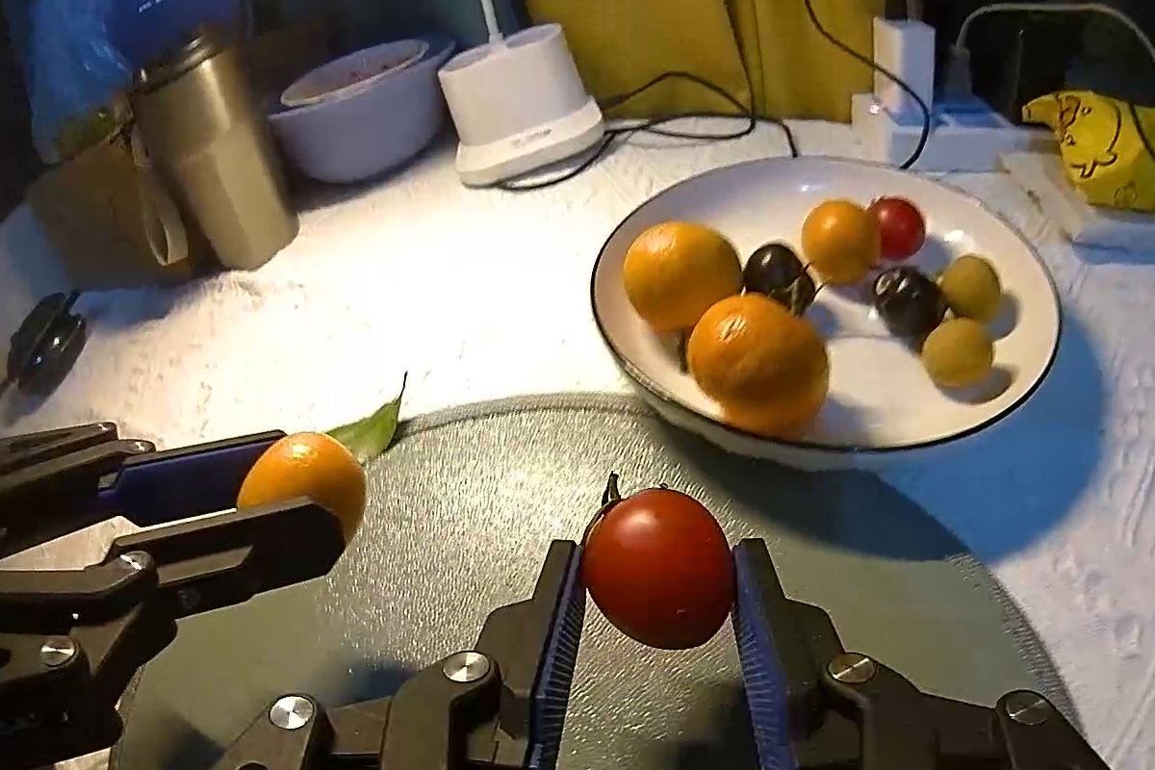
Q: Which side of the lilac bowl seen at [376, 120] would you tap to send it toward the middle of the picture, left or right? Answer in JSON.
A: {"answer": "left"}
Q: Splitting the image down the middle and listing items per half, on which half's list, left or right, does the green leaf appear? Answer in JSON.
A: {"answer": "left"}
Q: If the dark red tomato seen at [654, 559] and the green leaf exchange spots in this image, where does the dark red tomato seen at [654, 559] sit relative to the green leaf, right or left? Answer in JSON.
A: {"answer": "left"}
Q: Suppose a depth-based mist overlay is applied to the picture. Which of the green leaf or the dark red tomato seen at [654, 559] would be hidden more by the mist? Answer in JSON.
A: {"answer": "the green leaf"}
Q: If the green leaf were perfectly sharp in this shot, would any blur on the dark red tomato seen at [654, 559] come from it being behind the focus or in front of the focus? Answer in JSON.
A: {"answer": "in front of the focus"}
